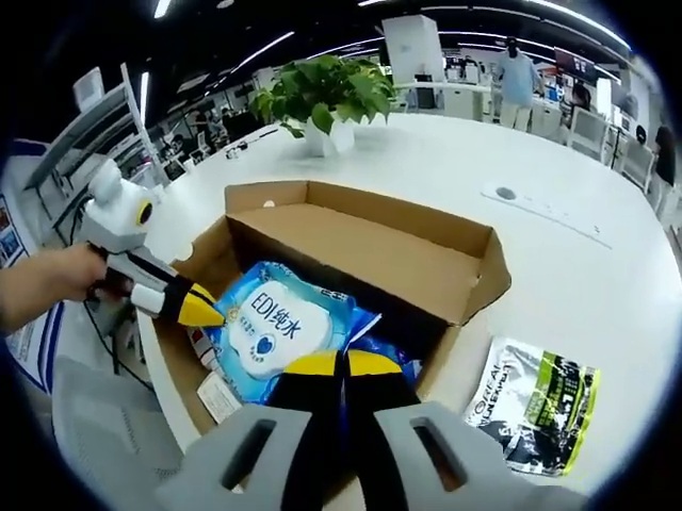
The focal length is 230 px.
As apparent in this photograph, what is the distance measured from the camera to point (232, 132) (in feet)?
7.525

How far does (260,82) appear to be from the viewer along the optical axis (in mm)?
4695

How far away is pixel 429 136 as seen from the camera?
57.2 centimetres

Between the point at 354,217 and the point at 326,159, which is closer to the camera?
the point at 354,217

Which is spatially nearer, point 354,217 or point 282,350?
point 282,350

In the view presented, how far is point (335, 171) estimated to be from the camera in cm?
49.6

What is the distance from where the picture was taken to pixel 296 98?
42.6 cm

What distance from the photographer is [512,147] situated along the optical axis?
1.504ft

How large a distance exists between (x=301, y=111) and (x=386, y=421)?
569 mm

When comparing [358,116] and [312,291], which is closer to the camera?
[312,291]

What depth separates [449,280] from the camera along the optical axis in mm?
163

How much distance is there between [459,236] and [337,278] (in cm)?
15.9

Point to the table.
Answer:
(553, 245)

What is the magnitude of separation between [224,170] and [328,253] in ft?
2.801

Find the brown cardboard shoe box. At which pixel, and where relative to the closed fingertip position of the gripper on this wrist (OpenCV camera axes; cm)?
(469, 266), offset (11.4, -4.0, 6.8)

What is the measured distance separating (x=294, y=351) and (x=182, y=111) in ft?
22.689

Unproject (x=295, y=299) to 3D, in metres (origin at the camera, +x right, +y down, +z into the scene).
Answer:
(-0.036, 0.037, 0.168)

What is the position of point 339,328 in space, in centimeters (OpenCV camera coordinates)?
(-0.2, 4.8, 13.6)

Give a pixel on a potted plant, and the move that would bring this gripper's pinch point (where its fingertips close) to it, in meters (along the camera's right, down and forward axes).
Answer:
(326, 101), offset (-0.048, -0.405, 0.312)

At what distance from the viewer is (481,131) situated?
57.1 cm
